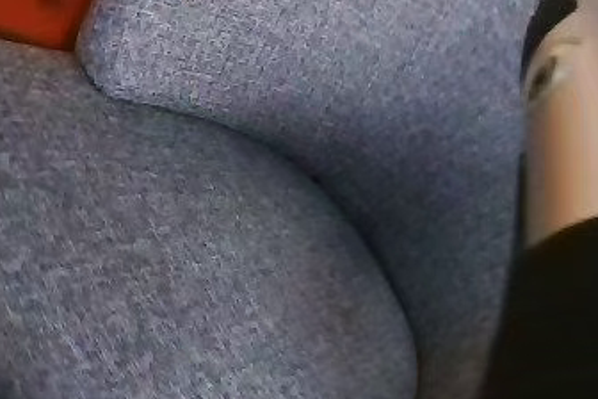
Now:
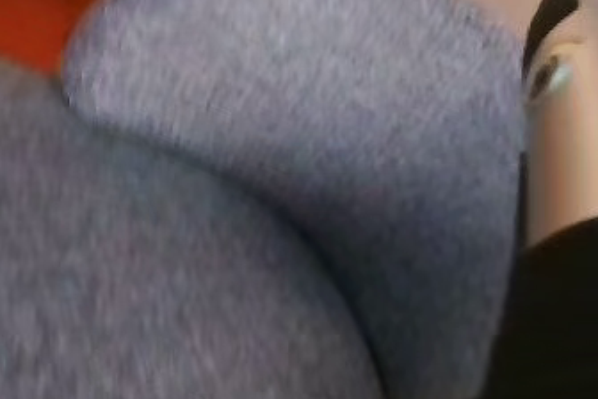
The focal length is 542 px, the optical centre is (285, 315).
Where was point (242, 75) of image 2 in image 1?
[254, 32]
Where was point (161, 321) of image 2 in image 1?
[223, 289]
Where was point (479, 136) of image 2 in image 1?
[481, 64]
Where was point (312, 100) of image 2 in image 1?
[319, 48]
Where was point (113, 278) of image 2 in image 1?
[176, 256]
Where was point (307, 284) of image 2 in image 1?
[329, 229]
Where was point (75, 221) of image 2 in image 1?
[133, 206]
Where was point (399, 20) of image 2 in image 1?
out of view
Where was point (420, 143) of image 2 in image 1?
[425, 78]
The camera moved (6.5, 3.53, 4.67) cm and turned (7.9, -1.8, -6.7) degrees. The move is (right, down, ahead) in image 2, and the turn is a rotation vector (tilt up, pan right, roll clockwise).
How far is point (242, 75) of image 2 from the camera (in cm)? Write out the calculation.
Match in image 1: (254, 32)
Lens distortion: small
Without the rotation = (254, 32) rotated by (-7.9, 1.8, 6.7) degrees = (299, 121)
Disparity in x = 299 - 242 = 57 px
Pixels from centre = 299 - 285 = 14 px
Depth = (focal length * move right - pixels from centre * move ahead) / disparity = (542 * 6.5 - 14 * 4.67) / 57 = (3523 - 65.38) / 57 = 3457.62 / 57 = 60.7 cm
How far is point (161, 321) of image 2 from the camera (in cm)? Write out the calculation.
Match in image 1: (223, 289)
Lens distortion: small
Without the rotation = (223, 289) rotated by (-7.9, 1.8, 6.7) degrees = (239, 358)
Disparity in x = 239 - 161 = 78 px
Pixels from centre = 239 - 285 = -46 px
Depth = (focal length * move right - pixels from centre * move ahead) / disparity = (542 * 6.5 - (-46) * 4.67) / 78 = (3523 - (-214.82)) / 78 = 3737.82 / 78 = 47.9 cm
